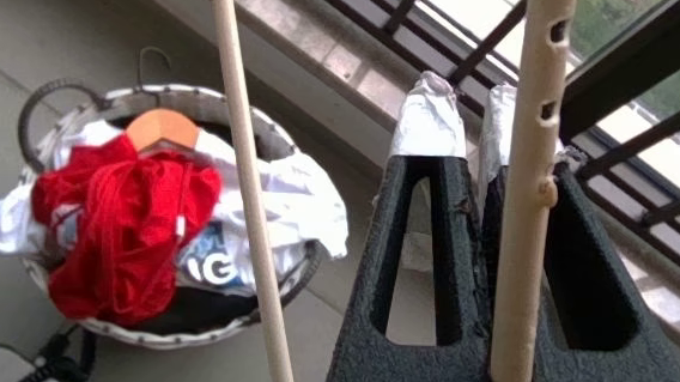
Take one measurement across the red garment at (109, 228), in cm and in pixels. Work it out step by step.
Actual span: about 20.5 cm
Opposite edges: (68, 317), (142, 157)
Span in the image = sqrt((142 - 68)^2 + (317 - 157)^2) = 176 px
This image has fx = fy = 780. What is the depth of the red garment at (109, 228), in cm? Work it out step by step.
Depth = focal length * actual span / span in the image = 780 * 20.5 / 176 = 90.9 cm
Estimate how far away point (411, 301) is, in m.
1.385
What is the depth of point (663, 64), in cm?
97.1
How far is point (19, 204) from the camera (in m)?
0.944
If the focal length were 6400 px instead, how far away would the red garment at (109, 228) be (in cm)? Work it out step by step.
Depth = focal length * actual span / span in the image = 6400 * 20.5 / 176 = 745.5 cm
